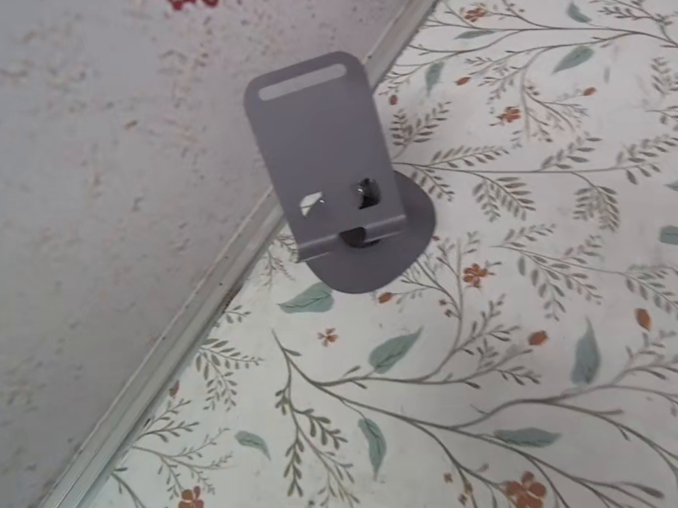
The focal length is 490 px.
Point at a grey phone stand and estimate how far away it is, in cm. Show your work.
Position in the image: (360, 213)
Opposite edges: (303, 62), (385, 283)
Size in pixels = sqrt((385 - 303)^2 + (283 - 62)^2) = 236 px
Actual size ≈ 11.8 cm
Distance = focal length * actual size / size in pixels = 490 * 11.8 / 236 = 24.5 cm
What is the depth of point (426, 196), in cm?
30.5
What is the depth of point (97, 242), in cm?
29.9
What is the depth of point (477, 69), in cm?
35.0
